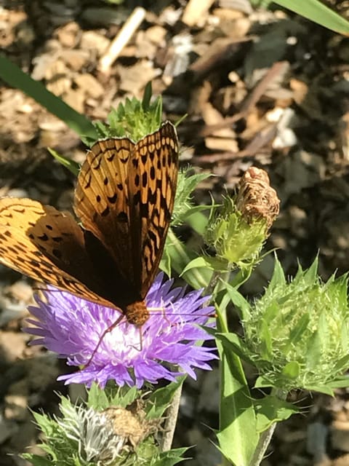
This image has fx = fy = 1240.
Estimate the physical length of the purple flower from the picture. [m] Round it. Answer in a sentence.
Lengthwise, the purple flower comes in at around 0.05 m.
